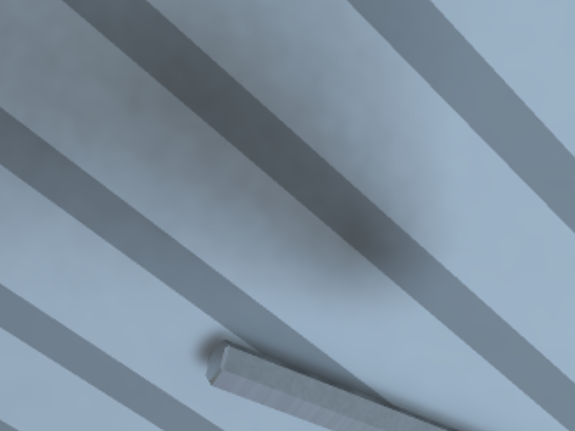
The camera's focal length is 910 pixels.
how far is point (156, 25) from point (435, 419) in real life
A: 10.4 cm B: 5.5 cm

A

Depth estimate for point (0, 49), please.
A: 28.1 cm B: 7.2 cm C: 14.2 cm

C

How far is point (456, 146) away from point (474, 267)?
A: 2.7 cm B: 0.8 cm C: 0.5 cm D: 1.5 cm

A

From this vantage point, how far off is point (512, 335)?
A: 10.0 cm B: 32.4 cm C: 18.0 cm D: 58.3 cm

C

